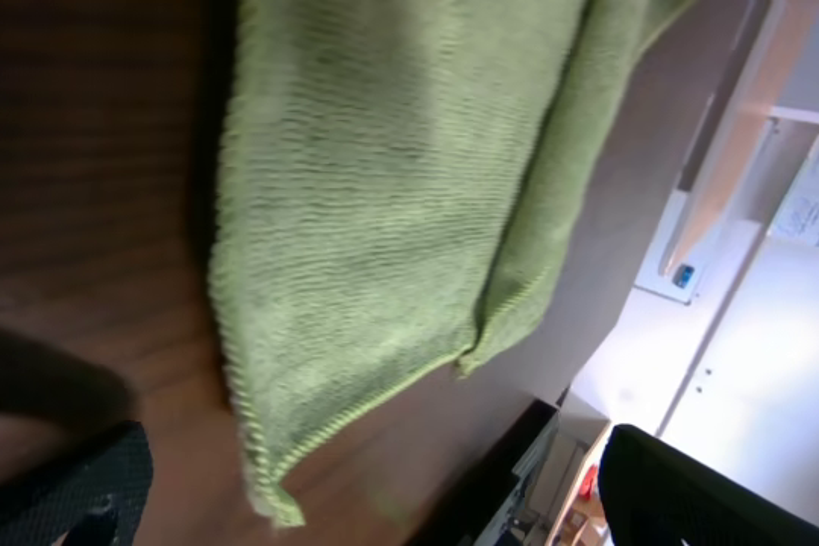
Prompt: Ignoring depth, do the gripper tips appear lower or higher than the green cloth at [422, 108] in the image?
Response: lower

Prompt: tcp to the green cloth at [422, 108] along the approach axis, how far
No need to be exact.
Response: 7 cm

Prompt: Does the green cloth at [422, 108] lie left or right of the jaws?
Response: right

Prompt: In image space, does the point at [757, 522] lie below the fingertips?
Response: yes

